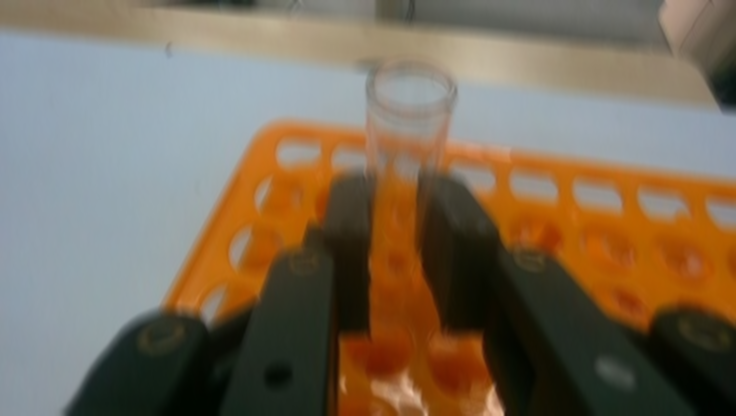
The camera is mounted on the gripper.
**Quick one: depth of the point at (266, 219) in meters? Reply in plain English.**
The point at (266, 219) sits about 0.129 m away.

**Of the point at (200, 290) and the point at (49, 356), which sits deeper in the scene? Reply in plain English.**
The point at (49, 356), by depth.

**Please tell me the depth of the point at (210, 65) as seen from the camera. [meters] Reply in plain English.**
The point at (210, 65) sits about 0.267 m away.

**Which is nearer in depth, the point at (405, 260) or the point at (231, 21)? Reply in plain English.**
That's the point at (405, 260).

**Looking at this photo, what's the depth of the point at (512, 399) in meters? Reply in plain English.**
About 0.067 m from the camera.

